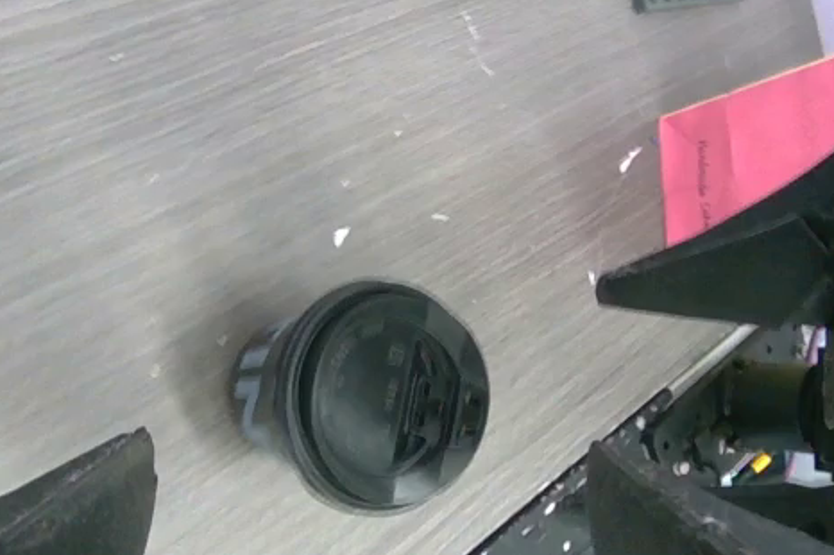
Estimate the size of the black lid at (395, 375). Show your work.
Actual size ≈ 8.4 cm
Endpoints: (380, 511), (405, 287)
Size in the image = √((405 − 380)² + (511 − 287)²) = 225 px
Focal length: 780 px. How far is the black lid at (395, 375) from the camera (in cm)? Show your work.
Depth = focal length × actual size / size in the image = 780 × 8.4 / 225 = 29.1 cm
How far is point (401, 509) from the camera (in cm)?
29.4
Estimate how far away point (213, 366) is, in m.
0.357
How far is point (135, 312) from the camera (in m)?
0.337
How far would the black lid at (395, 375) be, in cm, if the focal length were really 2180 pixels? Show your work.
Depth = focal length × actual size / size in the image = 2180 × 8.4 / 225 = 81.4 cm
